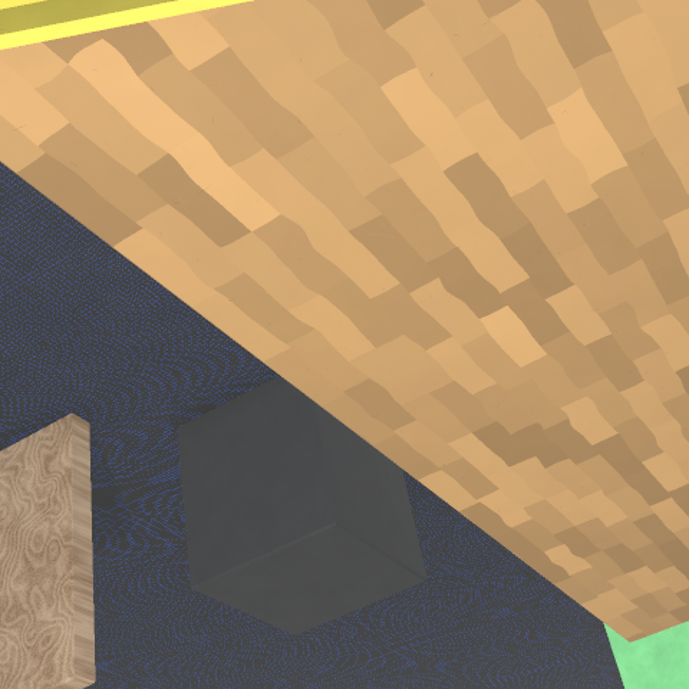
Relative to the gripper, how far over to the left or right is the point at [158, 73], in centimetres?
left: 9.9
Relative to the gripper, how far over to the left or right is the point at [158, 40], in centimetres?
left: 9.6
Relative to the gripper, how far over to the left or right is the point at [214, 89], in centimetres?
left: 7.4
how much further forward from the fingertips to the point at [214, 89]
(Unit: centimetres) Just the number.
40.8
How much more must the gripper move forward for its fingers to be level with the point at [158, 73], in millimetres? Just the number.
401
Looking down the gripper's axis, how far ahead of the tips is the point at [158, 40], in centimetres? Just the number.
39.8
